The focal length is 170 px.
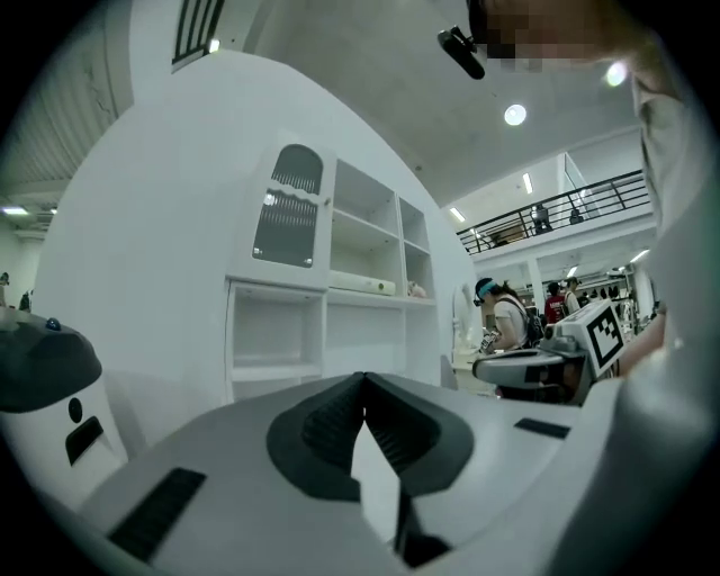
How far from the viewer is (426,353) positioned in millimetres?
924

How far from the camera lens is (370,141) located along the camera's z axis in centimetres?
126.7

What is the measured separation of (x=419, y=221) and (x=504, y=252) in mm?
3376

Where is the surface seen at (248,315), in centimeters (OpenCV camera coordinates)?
(-42.5, 10.4, 56.6)

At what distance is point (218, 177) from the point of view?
53.7 centimetres

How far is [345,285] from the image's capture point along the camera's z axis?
56.7cm

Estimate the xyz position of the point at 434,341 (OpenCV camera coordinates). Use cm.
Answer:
(41.9, 30.5, 90.0)

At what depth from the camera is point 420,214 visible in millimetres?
1021

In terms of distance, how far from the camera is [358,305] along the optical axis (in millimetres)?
882

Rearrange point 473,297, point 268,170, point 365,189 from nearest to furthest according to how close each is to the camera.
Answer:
point 268,170 → point 365,189 → point 473,297

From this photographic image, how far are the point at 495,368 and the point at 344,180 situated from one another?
0.93 meters

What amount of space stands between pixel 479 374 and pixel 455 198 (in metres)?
5.13

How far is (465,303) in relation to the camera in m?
1.70

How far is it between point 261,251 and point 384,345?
0.79m

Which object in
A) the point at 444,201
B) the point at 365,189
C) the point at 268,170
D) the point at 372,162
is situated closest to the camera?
the point at 268,170

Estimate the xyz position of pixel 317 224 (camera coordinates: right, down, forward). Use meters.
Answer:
(-0.144, -0.212, 0.536)

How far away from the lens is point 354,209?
37.85 inches

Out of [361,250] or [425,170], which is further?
[425,170]

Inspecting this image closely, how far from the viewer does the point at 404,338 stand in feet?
3.44

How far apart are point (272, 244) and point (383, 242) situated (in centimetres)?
55.0

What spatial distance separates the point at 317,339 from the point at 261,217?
40.6cm

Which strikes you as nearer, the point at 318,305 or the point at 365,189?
the point at 318,305

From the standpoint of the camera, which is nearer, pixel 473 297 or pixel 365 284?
pixel 365 284
